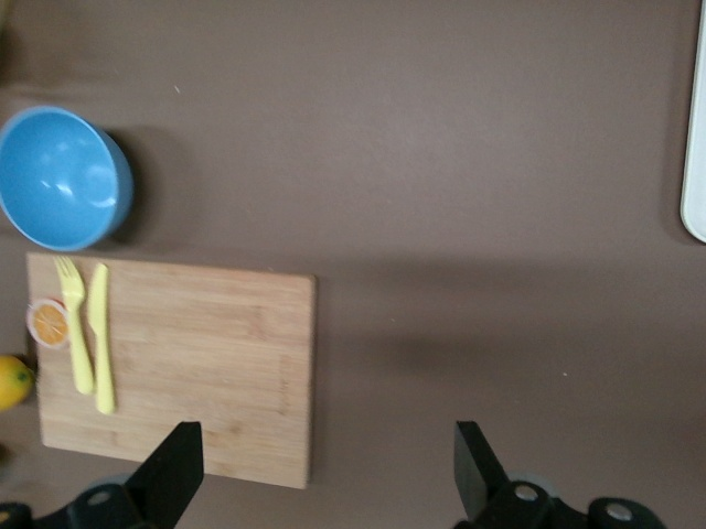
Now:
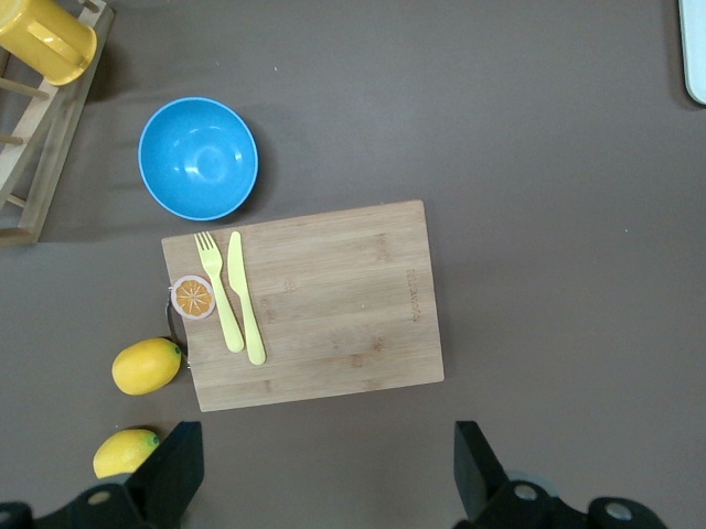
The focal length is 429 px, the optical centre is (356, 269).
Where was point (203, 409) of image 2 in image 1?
[46, 443]
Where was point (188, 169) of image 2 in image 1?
[57, 185]
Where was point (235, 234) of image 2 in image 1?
[101, 266]
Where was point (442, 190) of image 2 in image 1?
[342, 270]
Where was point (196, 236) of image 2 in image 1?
[57, 260]
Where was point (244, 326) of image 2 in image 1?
[97, 368]
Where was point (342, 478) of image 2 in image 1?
out of view
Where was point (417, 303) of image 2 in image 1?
[287, 395]
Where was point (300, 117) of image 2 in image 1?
[195, 150]
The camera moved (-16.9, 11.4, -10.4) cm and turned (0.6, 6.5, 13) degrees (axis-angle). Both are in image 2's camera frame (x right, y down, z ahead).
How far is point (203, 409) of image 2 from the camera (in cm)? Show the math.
Same point in image 1: (46, 443)
Lens distortion: small
Corrected for the turn = (46, 443) rotated by (-0.6, -6.5, -13) degrees = (18, 542)
Shift in x = 18 - 203 = -185 px
Pixels from centre = 18 - 356 = -338 px
Depth = (focal length * move right - pixels from centre * move ahead) / shift = (429 * (-16.9) - (-338) * (-10.4)) / (-185) = (-7250.1 - 3515.2) / (-185) = -10765.3 / (-185) = 58.2 cm
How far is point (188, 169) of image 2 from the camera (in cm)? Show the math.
Same point in image 1: (57, 185)
Lens distortion: small
Corrected for the turn = (57, 185) rotated by (-0.6, -6.5, -13) degrees = (-33, 264)
Shift in x = -33 - 188 = -221 px
Pixels from centre = -33 - 356 = -389 px
Depth = (focal length * move right - pixels from centre * move ahead) / shift = (429 * (-16.9) - (-389) * (-10.4)) / (-221) = (-7250.1 - 4045.6) / (-221) = -11295.7 / (-221) = 51.1 cm
